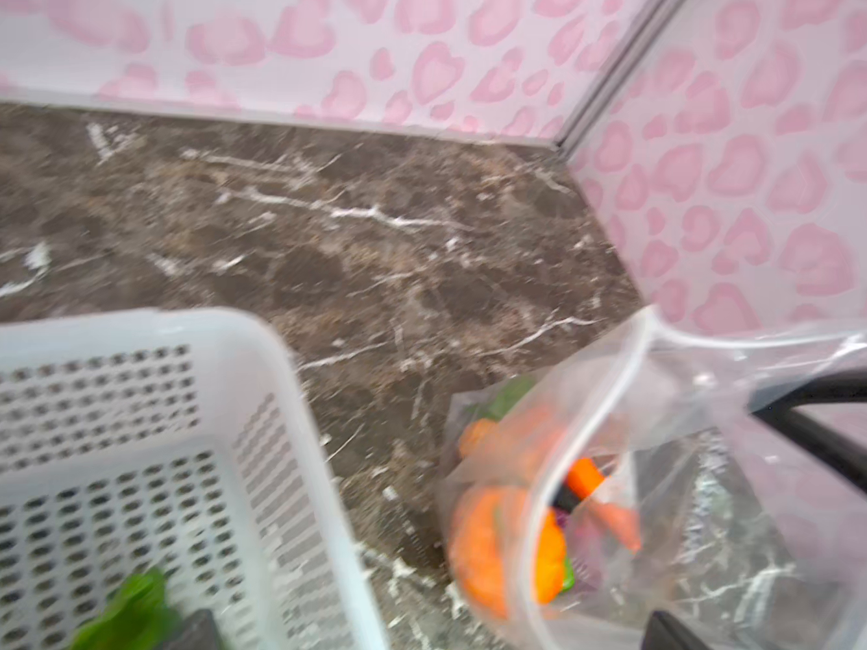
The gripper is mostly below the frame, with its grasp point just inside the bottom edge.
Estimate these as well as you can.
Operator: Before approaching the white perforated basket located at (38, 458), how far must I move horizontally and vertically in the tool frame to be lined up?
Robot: 0.232 meters left, 0.067 meters down
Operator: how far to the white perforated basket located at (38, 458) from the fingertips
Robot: 0.289 meters
